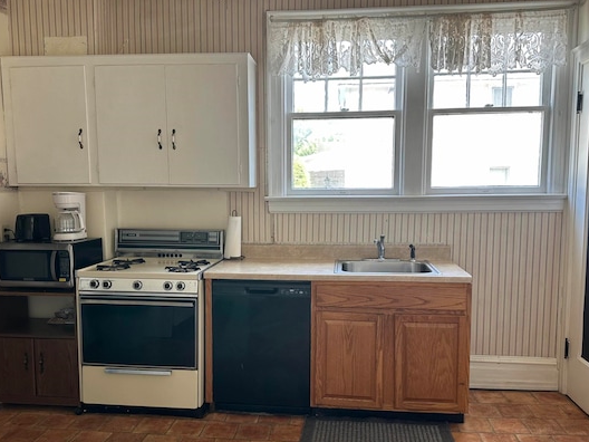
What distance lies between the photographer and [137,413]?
2860 millimetres

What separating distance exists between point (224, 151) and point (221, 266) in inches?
28.9

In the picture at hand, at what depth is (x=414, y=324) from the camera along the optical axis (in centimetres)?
265

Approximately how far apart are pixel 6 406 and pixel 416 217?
2947 millimetres

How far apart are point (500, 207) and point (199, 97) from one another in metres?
2.10

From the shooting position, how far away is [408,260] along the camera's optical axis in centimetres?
317

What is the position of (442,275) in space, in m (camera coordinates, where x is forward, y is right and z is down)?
(2.65, 0.84, 0.31)

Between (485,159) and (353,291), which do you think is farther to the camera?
(485,159)

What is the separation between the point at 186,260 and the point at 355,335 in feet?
4.12

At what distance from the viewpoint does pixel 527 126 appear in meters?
3.19

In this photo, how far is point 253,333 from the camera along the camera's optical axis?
2776 millimetres

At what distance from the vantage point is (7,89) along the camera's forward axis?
3.10 m

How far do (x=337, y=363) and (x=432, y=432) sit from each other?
0.65m

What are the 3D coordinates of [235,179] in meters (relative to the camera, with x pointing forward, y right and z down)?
(3.04, -0.38, -0.27)

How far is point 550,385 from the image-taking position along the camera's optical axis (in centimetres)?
317

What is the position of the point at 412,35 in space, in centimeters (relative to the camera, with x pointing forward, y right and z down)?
(309, 76, -120)

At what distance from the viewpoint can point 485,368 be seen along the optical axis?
3218 mm

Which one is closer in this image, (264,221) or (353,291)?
(353,291)

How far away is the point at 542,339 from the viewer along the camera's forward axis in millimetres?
3195

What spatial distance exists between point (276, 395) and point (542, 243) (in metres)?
2.03
